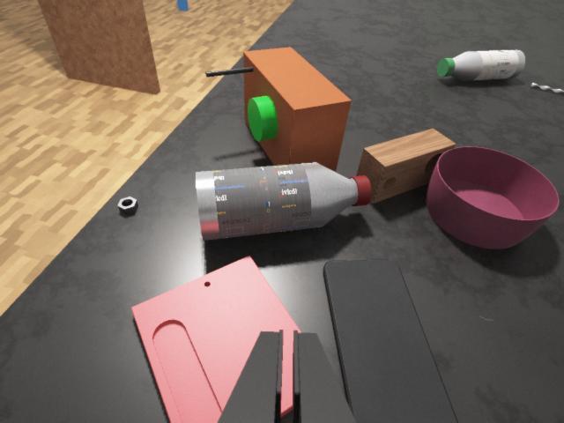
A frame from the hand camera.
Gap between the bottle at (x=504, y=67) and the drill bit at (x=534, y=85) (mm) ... 27 mm
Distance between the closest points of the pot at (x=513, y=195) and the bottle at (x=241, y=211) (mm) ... 73 mm
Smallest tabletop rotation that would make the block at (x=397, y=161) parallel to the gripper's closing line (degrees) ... 30 degrees
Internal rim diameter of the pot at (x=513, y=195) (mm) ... 112 mm
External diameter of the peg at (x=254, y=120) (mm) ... 47 mm
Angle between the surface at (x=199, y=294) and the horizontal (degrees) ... 0 degrees
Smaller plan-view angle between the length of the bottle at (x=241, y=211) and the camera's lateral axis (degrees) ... 12 degrees
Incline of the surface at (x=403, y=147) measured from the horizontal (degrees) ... 0 degrees
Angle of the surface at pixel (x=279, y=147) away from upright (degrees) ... 0 degrees
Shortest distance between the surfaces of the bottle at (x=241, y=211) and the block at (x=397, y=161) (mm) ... 19 mm
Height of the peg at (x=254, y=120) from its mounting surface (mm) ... 18 mm
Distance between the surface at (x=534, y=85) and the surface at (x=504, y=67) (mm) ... 71 mm
